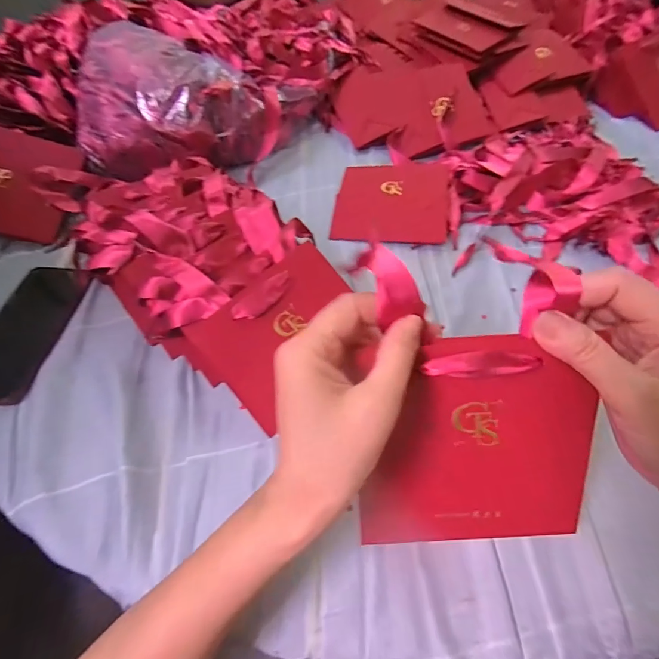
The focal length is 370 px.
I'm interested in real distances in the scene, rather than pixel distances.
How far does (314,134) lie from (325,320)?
51.6cm

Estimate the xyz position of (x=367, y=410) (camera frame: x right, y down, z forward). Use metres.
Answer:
(0.017, 0.037, 0.168)

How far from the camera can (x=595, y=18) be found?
607 mm

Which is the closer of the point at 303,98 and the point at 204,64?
the point at 204,64

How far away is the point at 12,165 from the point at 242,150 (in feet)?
0.955

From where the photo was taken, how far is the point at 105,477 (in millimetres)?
303

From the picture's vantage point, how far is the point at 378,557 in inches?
10.57

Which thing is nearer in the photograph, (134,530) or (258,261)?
(134,530)

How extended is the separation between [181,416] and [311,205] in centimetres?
31.4

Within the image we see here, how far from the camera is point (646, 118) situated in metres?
0.544

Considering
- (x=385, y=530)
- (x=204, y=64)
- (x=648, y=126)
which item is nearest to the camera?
(x=385, y=530)

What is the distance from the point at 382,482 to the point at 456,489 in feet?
0.149

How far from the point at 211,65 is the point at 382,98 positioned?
24.9 centimetres

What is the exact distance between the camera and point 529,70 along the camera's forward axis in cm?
58.5

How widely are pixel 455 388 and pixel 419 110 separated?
0.500 metres

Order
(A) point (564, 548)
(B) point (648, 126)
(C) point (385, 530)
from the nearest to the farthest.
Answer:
(C) point (385, 530) < (A) point (564, 548) < (B) point (648, 126)

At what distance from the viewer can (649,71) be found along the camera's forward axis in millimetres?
539

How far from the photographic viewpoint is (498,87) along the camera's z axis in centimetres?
58.0

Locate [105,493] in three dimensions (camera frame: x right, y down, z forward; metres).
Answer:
(-0.180, 0.132, 0.299)

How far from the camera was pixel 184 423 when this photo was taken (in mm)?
334

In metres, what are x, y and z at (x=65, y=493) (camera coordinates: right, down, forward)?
(-0.211, 0.131, 0.298)

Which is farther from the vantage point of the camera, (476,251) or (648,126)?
(648,126)

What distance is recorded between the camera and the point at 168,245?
343 mm
